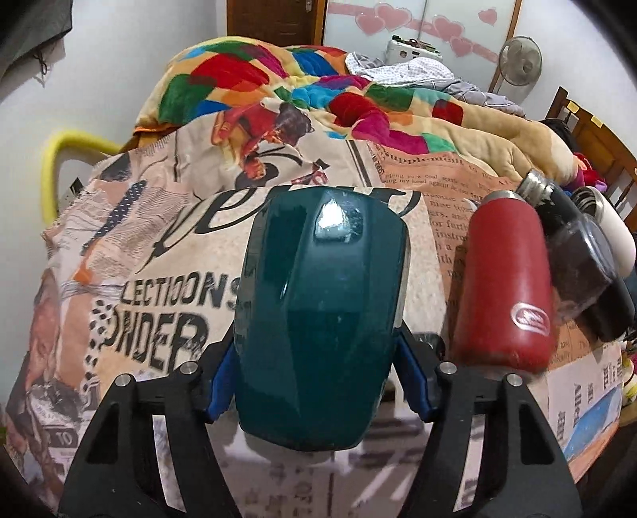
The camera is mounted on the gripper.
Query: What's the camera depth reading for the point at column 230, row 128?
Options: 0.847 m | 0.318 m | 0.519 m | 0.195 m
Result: 0.318 m
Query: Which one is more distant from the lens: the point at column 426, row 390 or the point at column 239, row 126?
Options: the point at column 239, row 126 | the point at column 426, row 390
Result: the point at column 239, row 126
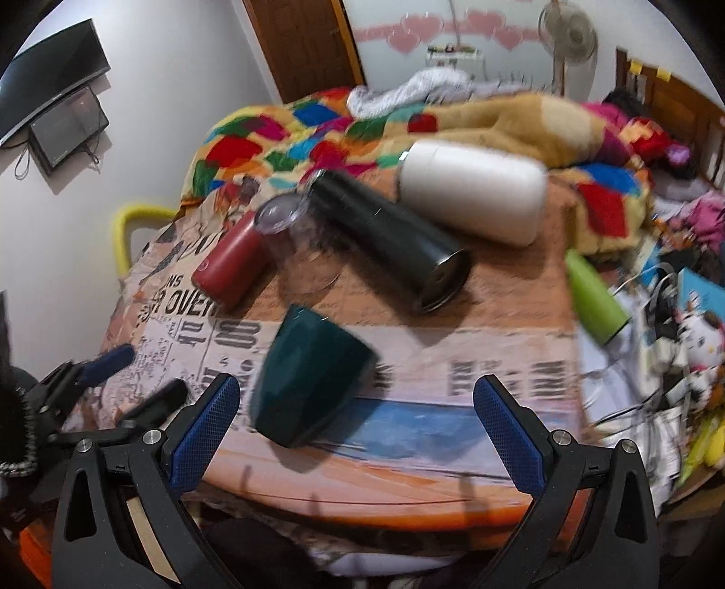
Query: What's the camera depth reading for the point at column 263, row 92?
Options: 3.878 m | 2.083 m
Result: 2.083 m
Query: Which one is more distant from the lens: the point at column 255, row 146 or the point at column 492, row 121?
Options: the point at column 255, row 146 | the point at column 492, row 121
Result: the point at column 255, row 146
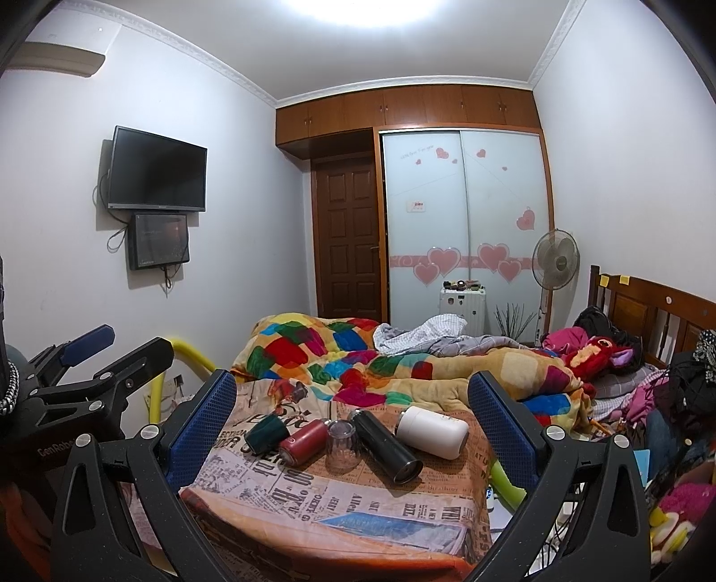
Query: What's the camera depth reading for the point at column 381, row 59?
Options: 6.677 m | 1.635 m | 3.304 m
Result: 1.635 m
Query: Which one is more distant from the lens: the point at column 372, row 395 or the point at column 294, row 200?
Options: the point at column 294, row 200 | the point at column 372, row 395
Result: the point at column 294, row 200
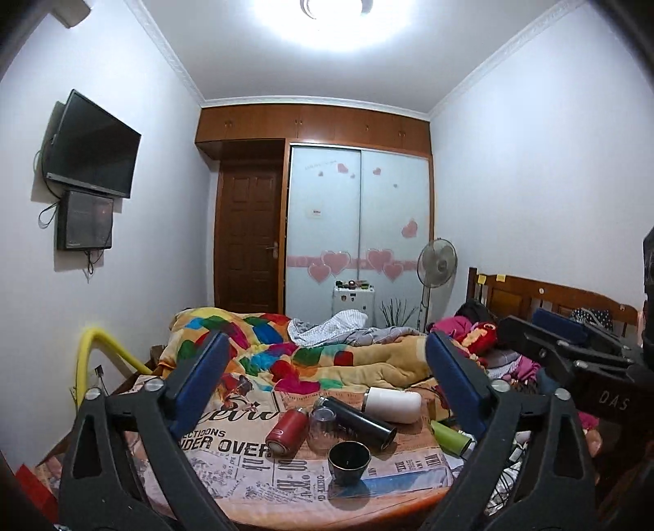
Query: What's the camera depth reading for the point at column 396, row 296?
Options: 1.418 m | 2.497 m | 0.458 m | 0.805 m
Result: 2.497 m
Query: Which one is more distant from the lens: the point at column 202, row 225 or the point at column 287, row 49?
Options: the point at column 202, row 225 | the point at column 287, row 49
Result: the point at column 202, row 225
